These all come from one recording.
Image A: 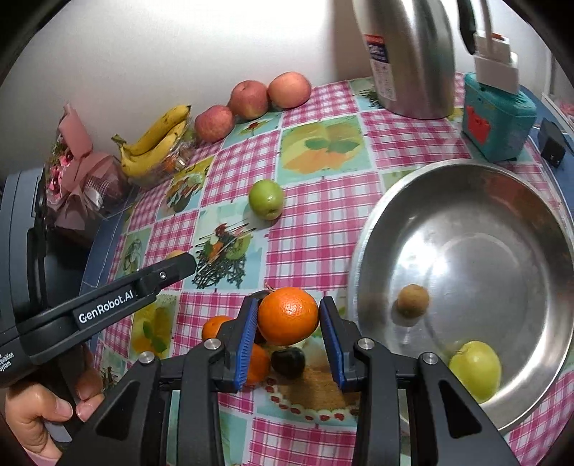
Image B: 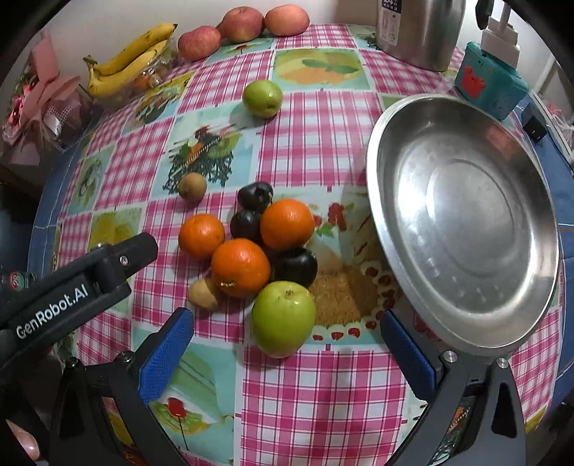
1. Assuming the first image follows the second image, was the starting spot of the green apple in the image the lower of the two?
Yes
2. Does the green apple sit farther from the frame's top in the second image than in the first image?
Yes
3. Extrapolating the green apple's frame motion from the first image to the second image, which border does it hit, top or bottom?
Bottom
